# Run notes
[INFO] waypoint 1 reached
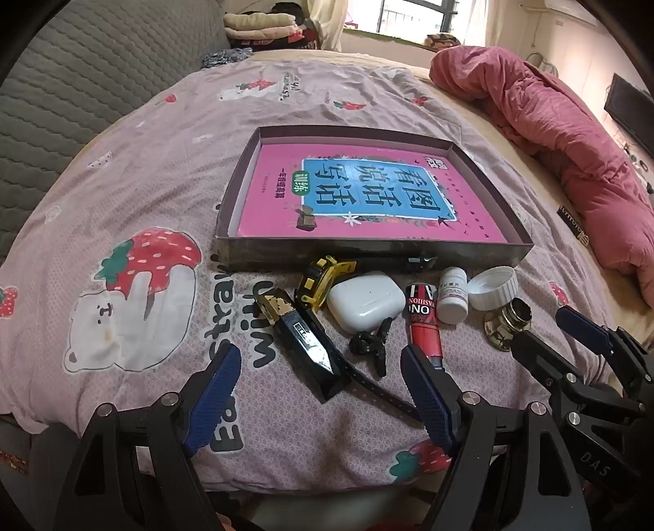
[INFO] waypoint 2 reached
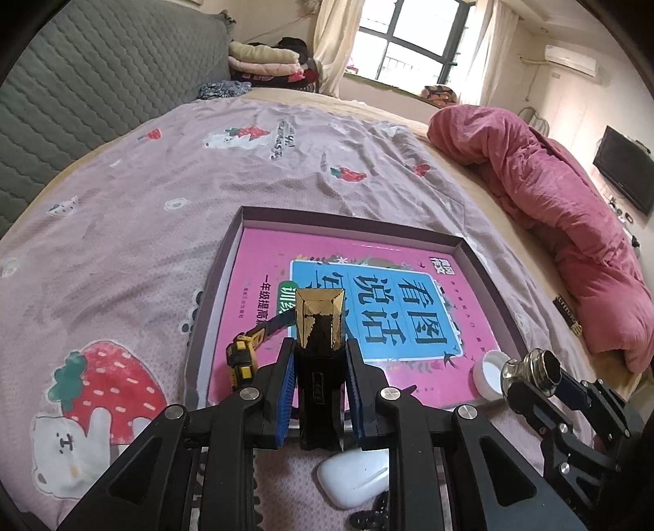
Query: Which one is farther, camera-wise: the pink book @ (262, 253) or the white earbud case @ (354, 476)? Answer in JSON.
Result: {"value": "pink book"}
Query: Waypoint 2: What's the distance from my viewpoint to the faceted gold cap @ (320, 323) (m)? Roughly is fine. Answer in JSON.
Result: {"value_m": 0.11}
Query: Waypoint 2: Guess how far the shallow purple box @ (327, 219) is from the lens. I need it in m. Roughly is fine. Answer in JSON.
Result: {"value_m": 0.29}
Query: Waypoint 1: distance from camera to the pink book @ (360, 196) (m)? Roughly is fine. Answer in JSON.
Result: {"value_m": 0.25}
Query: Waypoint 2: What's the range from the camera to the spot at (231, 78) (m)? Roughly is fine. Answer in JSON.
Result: {"value_m": 1.23}
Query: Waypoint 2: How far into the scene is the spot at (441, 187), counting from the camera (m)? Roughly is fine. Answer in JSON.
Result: {"value_m": 0.50}
